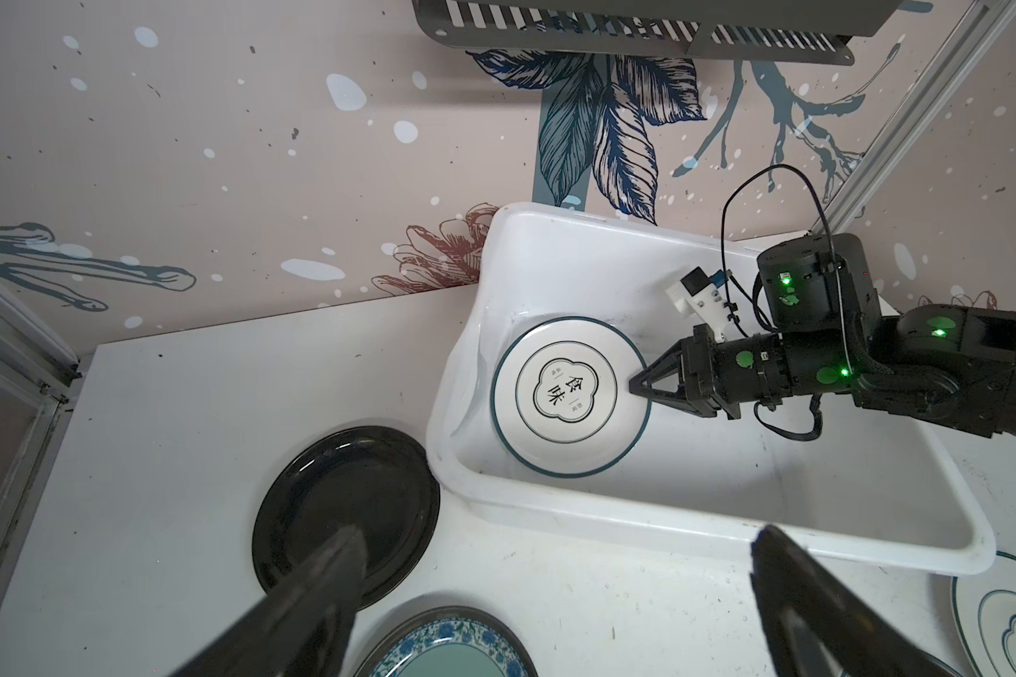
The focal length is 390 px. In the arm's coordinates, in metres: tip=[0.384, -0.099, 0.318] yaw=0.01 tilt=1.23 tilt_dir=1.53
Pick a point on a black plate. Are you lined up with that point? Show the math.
Black plate: at (344, 511)
Spot straight below the gripper: (499, 671)
Gap right in the image ≈ -0.150 m
Gap up in the image ≈ 0.105 m
Image right, in the arm's axes = (cos(yaw), sin(yaw)) = (cos(0.01), sin(0.01)) = (1.000, 0.010)
Image up, in the arm's axes = (-sin(yaw), cos(yaw)) = (-0.010, 1.000)
Move = gap right × image right + gap up × image up = -0.150 × (1.000, 0.010) + 0.105 × (-0.010, 1.000) = (-0.151, 0.103) m
Goal = tip + move = (0.384, -0.099) + (-0.151, 0.103) = (0.233, 0.004) m
Length of the move = √((-0.151)² + 0.103²) = 0.183 m
Lined up (within 0.02 m)? 0.183 ≥ 0.02, so no
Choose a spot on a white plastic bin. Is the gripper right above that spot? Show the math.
White plastic bin: at (726, 526)
Spot straight below the gripper: (499, 671)
Gap right in the image ≈ 0.140 m
Gap up in the image ≈ 0.060 m
Image right, in the arm's axes = (cos(yaw), sin(yaw)) = (cos(0.01), sin(0.01)) = (1.000, 0.010)
Image up, in the arm's axes = (-sin(yaw), cos(yaw)) = (-0.010, 1.000)
Move = gap right × image right + gap up × image up = 0.140 × (1.000, 0.010) + 0.060 × (-0.010, 1.000) = (0.139, 0.061) m
Goal = tip + move = (0.384, -0.099) + (0.139, 0.061) = (0.523, -0.038) m
Length of the move = √(0.139² + 0.061²) = 0.152 m
Lined up (within 0.02 m)? 0.152 ≥ 0.02, so no
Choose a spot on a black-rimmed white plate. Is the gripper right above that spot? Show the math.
Black-rimmed white plate: at (571, 397)
Spot straight below the gripper: (499, 671)
Gap right in the image ≈ 0.063 m
Gap up in the image ≈ 0.230 m
Image right, in the arm's axes = (cos(yaw), sin(yaw)) = (cos(0.01), sin(0.01)) = (1.000, 0.010)
Image up, in the arm's axes = (-sin(yaw), cos(yaw)) = (-0.010, 1.000)
Move = gap right × image right + gap up × image up = 0.063 × (1.000, 0.010) + 0.230 × (-0.010, 1.000) = (0.061, 0.231) m
Goal = tip + move = (0.384, -0.099) + (0.061, 0.231) = (0.445, 0.132) m
Length of the move = √(0.061² + 0.231²) = 0.239 m
Lined up (within 0.02 m)? 0.239 ≥ 0.02, so no
